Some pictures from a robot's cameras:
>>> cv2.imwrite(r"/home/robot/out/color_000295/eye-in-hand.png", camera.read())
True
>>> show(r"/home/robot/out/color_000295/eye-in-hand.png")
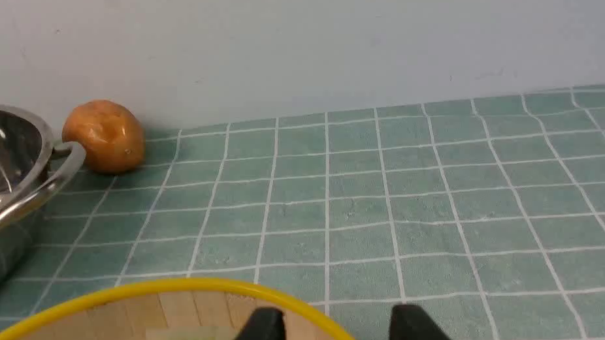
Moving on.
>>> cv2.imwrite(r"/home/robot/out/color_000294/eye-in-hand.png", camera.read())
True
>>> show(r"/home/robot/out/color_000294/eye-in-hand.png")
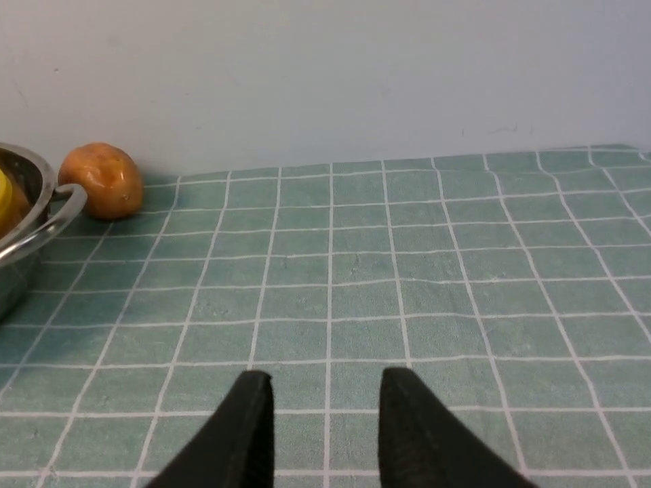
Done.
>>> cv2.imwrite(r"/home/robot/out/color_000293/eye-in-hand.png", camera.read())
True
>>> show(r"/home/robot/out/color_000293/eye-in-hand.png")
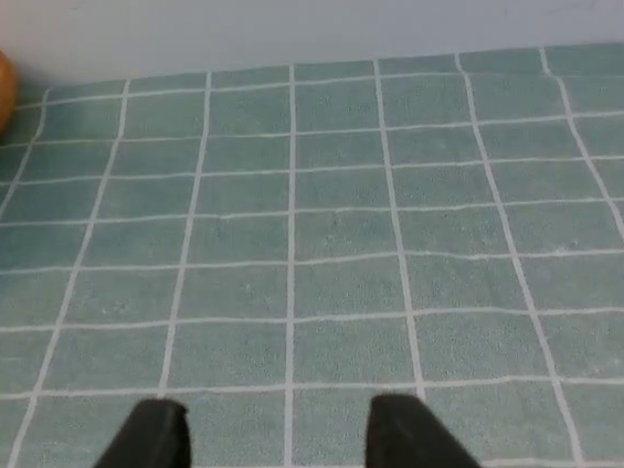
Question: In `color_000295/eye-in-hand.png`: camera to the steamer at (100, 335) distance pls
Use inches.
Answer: 11.4 in

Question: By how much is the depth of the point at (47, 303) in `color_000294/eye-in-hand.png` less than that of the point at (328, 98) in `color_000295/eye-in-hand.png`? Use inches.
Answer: 5.1 in

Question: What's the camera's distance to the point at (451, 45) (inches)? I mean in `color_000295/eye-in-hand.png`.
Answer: 19.3 in

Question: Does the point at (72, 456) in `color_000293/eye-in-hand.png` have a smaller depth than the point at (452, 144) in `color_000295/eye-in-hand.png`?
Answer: yes

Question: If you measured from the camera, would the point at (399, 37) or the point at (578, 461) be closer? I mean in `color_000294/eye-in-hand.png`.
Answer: the point at (578, 461)

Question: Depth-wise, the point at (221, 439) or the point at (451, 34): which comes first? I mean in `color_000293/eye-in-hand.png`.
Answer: the point at (221, 439)

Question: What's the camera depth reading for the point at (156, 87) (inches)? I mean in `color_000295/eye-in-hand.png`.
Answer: 20.5 in

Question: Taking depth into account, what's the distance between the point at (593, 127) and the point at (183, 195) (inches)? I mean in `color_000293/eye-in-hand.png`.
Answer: 7.2 in

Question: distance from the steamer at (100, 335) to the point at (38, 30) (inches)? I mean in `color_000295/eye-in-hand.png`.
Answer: 12.2 in

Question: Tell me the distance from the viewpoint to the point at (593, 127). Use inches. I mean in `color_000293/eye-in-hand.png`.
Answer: 17.8 in

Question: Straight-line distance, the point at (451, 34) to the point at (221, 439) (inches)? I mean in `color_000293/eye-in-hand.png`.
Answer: 11.0 in

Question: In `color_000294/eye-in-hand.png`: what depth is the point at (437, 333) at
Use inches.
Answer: 13.4 in

